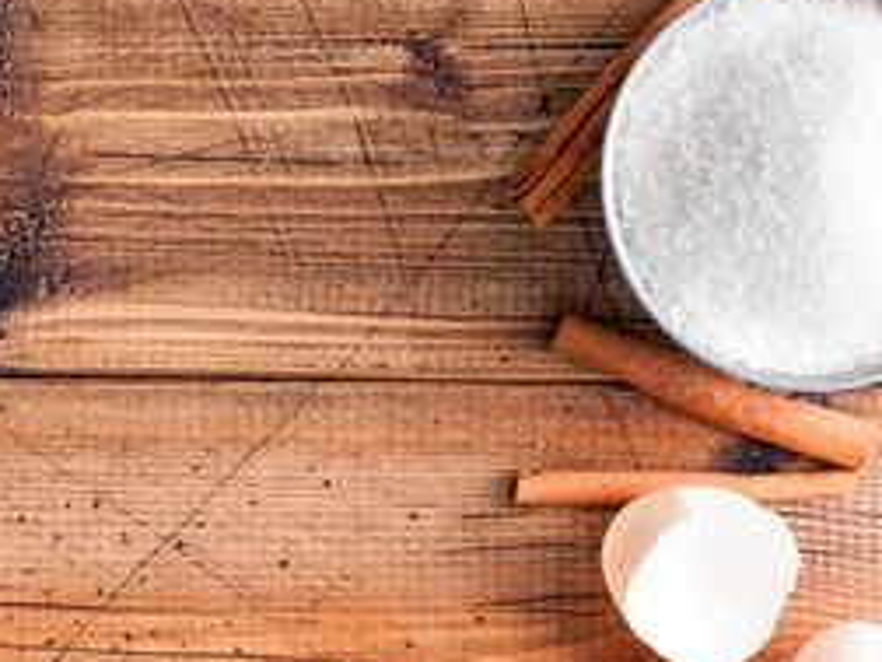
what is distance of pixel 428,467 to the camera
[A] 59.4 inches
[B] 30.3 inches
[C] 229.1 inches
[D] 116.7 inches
B
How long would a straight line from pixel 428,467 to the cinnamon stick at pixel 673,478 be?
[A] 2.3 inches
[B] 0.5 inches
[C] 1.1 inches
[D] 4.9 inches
A
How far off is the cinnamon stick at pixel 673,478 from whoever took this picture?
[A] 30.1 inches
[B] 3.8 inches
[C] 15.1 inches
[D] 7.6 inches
A
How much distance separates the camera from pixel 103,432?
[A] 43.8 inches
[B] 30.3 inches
B
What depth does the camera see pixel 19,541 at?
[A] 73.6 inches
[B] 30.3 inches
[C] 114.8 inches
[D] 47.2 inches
B
